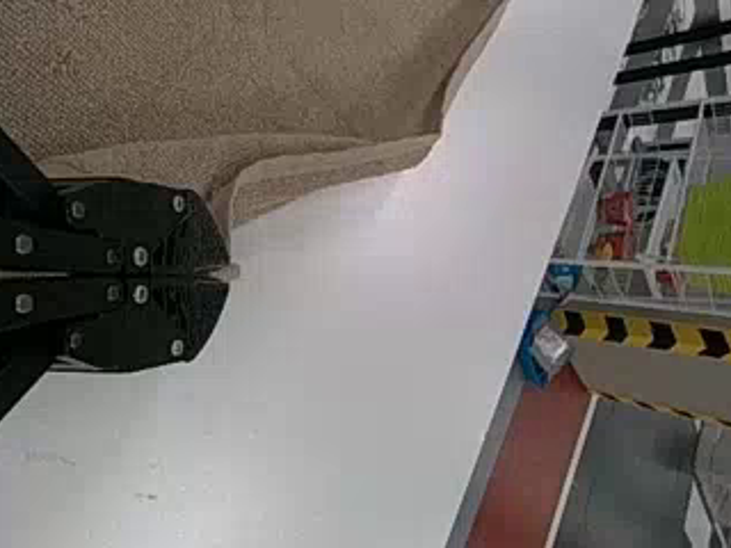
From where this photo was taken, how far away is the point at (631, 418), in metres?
3.495 m
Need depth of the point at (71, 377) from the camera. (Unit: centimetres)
20.7 cm
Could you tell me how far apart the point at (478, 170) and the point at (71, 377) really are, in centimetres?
31.6 cm
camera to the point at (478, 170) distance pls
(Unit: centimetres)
40.3 cm
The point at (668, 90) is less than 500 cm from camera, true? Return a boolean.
true
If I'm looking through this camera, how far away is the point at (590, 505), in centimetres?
300.0 cm
